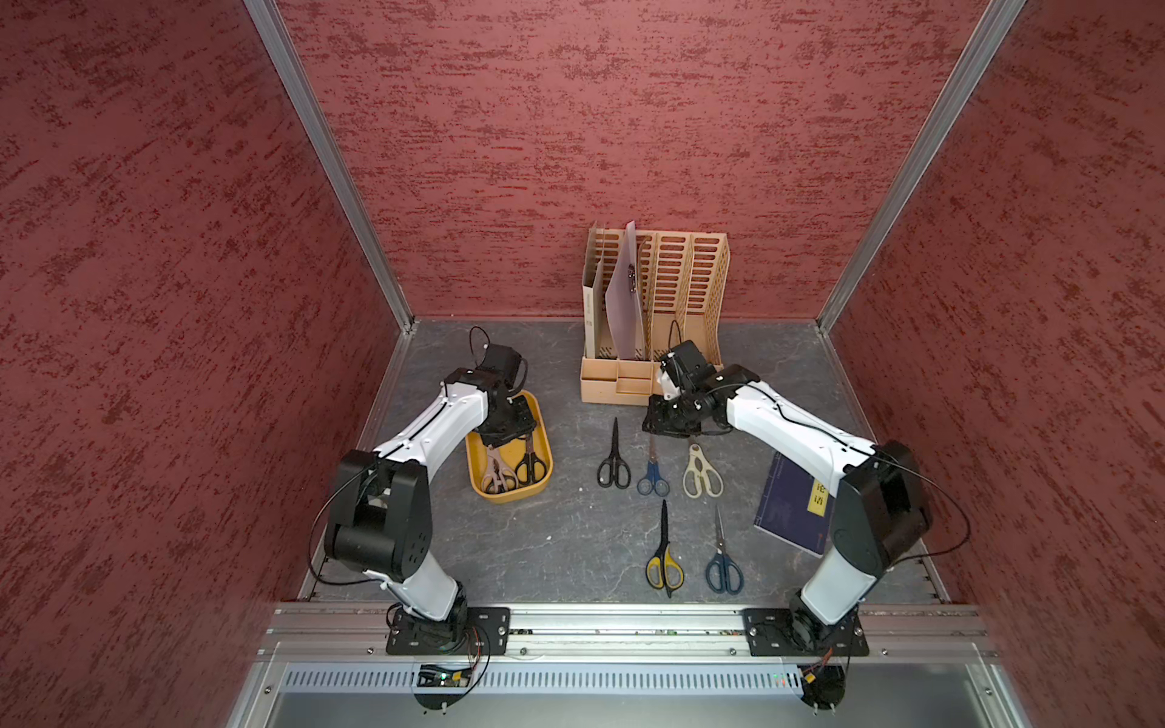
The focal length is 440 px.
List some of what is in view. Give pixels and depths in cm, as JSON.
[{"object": "dark blue handled scissors", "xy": [722, 573], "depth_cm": 81.4}, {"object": "cream handled kitchen scissors", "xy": [701, 474], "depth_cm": 93.3}, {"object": "yellow black handled scissors", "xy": [663, 571], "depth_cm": 81.4}, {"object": "blue handled small scissors", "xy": [653, 480], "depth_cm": 93.3}, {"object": "aluminium base rail", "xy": [577, 639], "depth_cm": 75.1}, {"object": "beige plastic file organizer", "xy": [624, 335], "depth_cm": 107.0}]
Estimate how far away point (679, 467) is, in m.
0.956
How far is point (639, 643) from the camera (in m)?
0.745
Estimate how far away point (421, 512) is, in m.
0.474
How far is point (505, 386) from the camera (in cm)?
69.5
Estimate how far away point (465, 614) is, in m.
0.694
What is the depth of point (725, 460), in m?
0.972
